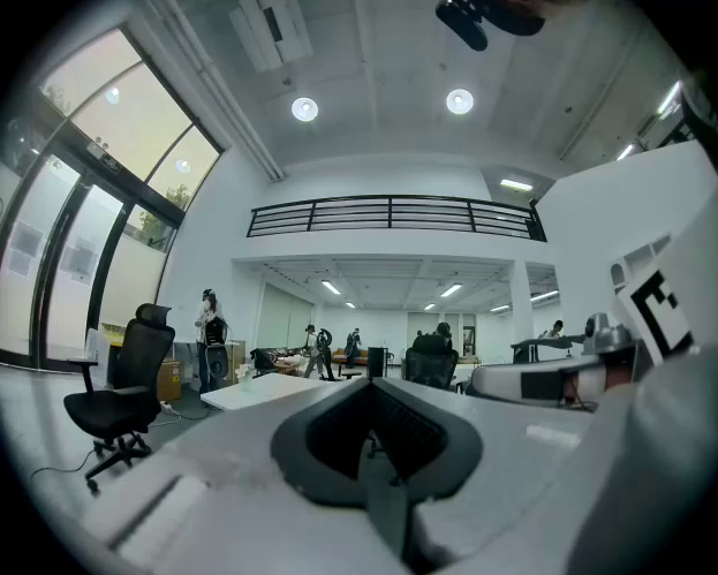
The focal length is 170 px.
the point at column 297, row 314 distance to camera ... 590cm
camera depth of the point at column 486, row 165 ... 292cm
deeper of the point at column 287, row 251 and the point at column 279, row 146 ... the point at column 279, row 146
